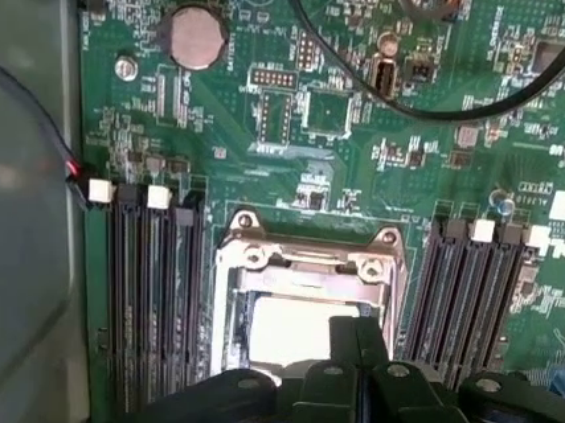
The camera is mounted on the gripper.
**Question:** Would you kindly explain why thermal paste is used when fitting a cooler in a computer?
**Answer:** It fills tiny air gaps so that heat passes more easily from the chip to the cooler.

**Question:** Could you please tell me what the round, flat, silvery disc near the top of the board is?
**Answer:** It is a coin cell battery.

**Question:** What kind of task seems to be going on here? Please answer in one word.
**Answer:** Assembly

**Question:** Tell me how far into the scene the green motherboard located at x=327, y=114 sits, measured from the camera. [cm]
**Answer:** 19

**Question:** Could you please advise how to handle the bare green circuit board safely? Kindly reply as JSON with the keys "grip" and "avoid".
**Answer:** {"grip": "hold it by its edges after grounding yourself", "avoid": "touching the contacts or pressing on the small components"}

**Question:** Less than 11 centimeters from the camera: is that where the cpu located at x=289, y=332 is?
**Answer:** no

